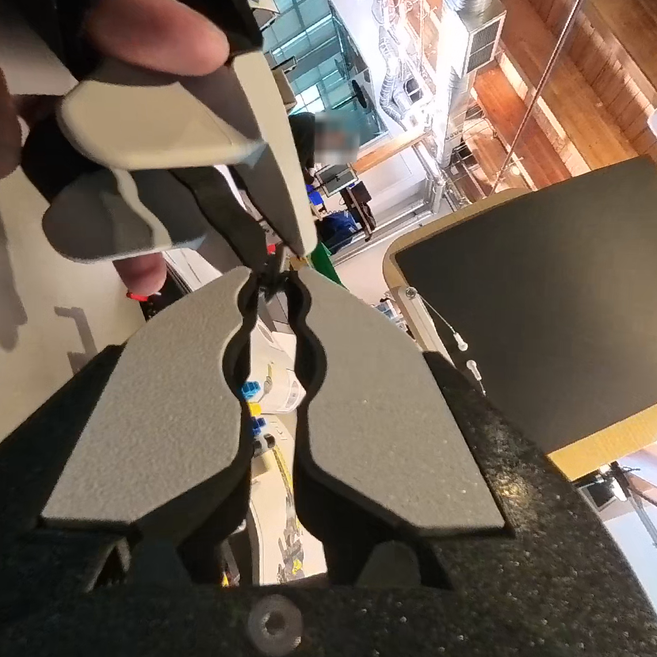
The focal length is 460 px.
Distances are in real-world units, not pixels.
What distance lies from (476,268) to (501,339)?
3.64 inches

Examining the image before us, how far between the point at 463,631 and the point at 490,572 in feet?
0.04

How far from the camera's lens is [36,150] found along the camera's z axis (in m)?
0.14

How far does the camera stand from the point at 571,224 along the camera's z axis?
2.085ft

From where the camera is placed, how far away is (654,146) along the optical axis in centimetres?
405.0

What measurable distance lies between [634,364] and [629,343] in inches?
0.99

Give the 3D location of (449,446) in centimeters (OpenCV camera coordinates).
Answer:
(1.9, 1.9, 8.0)

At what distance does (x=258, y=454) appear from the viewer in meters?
0.20

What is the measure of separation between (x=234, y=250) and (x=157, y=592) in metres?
0.12

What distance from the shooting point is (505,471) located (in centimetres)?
7.7

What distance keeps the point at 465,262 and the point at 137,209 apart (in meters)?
0.52

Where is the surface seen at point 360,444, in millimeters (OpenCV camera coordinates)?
(5, 19, 78)

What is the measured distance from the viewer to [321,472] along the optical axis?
0.239 feet

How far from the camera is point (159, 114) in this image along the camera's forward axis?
107mm

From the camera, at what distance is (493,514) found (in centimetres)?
7.1

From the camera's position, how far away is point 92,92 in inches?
3.90

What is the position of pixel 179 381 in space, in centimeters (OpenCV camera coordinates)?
(-2.8, 0.9, 8.5)
